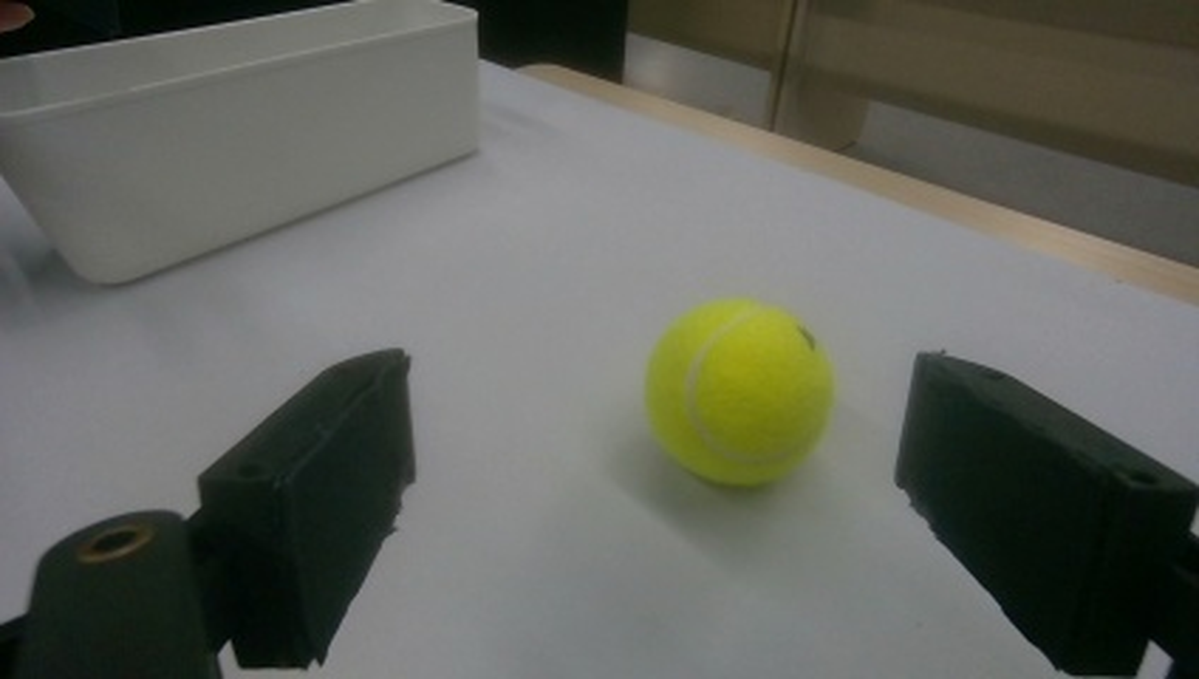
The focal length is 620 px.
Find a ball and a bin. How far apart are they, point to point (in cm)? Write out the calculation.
Ball: pixel (739, 391), depth ≈ 19.6 cm
Bin: pixel (255, 128), depth ≈ 33.5 cm
Gap across the image ≈ 26.8 cm
Depth gap = 33.5 - 19.6 = 13.9 cm
Straight-line distance = √(gap across the image² + depth gap²) = √(26.8² + 13.9²) = 30.2 cm
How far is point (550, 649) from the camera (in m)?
0.190
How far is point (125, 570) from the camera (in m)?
0.053
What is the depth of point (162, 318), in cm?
30.6
